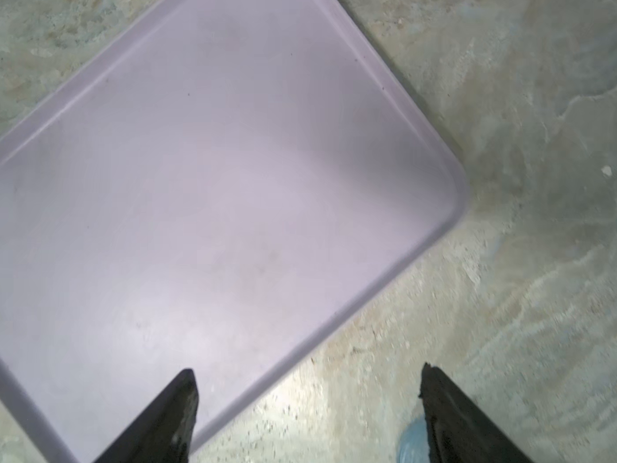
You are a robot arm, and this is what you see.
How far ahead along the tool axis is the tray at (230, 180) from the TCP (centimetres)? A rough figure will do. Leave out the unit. 16
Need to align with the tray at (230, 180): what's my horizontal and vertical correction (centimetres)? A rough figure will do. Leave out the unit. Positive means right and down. [-6, 0]
